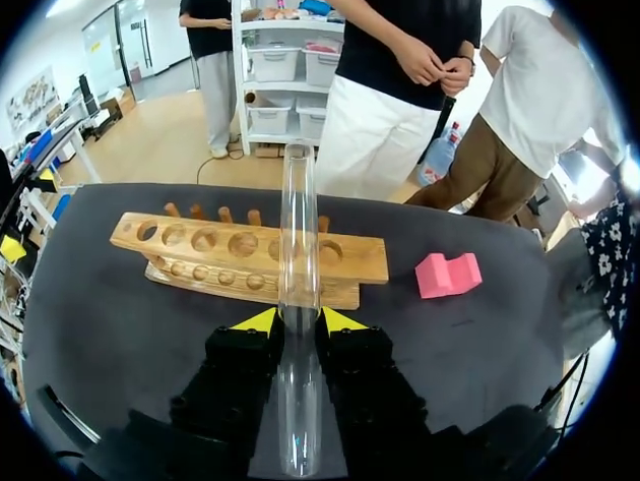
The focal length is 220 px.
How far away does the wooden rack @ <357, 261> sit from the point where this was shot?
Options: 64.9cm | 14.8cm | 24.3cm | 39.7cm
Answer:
14.8cm
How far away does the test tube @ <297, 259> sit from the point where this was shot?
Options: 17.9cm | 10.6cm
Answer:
10.6cm
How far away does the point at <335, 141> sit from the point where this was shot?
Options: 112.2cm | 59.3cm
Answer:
59.3cm
